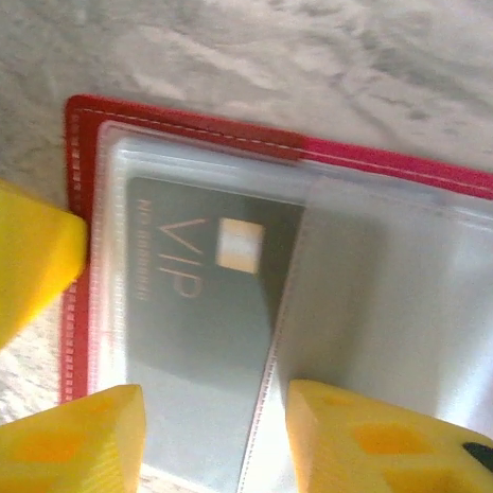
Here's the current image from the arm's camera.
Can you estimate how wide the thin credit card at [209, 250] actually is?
Something like 4.0cm.
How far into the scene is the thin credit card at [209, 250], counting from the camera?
9.8cm or so.
